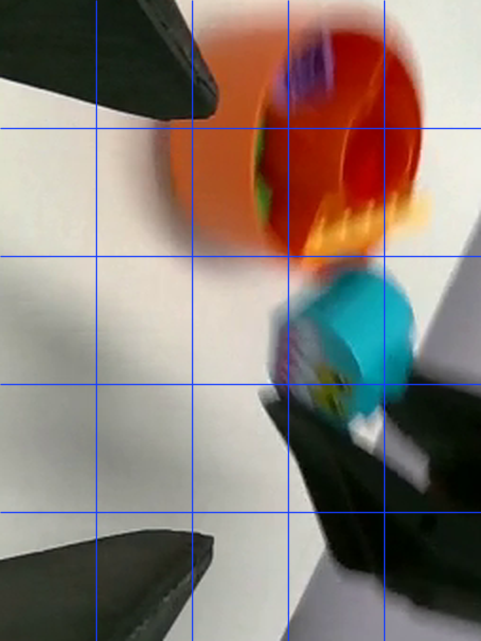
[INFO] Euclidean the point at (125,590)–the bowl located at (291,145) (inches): 14.3
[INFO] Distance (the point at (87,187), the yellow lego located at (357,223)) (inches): 6.2
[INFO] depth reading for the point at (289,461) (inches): 25.1
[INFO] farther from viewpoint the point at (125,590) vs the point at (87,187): point at (87,187)
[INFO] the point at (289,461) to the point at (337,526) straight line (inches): 13.8
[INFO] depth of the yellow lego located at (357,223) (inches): 17.3
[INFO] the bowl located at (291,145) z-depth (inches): 17.4
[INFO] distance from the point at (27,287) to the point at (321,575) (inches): 19.3
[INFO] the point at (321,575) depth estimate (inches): 30.4
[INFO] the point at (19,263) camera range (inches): 16.8
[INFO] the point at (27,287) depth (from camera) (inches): 17.1
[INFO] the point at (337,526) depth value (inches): 11.4
